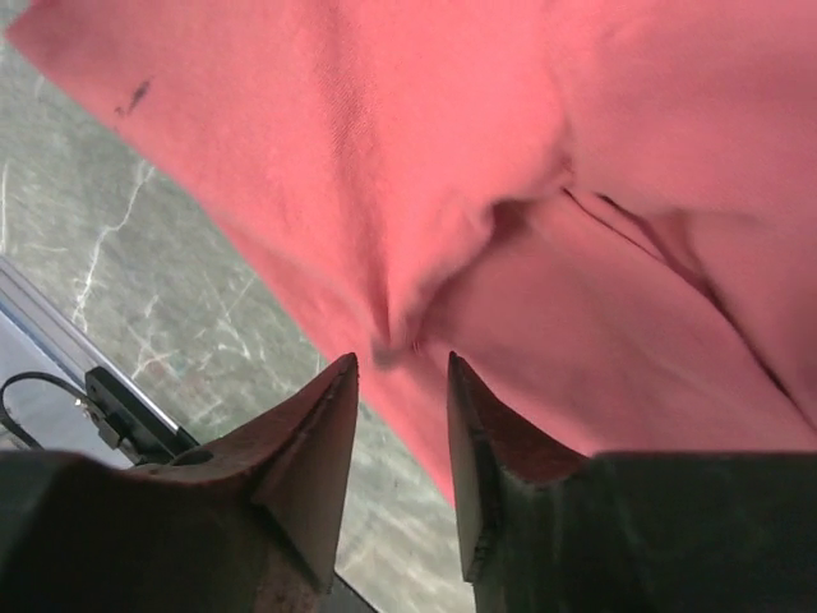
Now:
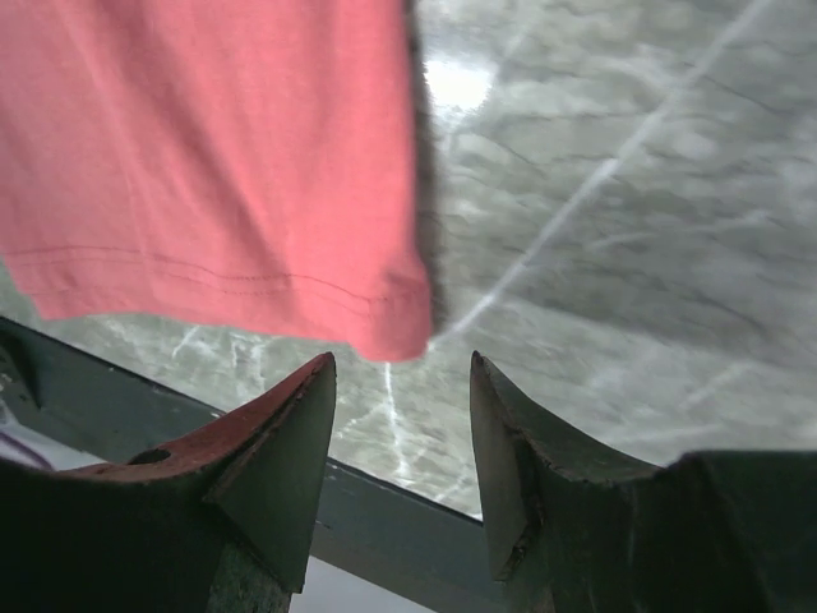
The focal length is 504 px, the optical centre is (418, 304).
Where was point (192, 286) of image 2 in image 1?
out of view
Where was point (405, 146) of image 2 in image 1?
out of view
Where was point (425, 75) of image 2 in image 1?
out of view
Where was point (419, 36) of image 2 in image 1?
out of view
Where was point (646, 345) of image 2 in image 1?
out of view
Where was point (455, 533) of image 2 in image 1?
out of view
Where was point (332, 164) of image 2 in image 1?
out of view
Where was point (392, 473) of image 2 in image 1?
out of view
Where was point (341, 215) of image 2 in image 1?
out of view
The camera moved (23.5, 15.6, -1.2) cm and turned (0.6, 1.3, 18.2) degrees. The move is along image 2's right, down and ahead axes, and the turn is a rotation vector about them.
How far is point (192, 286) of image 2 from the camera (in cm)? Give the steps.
In image 1: out of view, so can't triangulate
Estimated depth ~ 21.2 cm
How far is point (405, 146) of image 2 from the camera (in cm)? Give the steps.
In image 1: out of view, so can't triangulate
Estimated depth ~ 14.7 cm
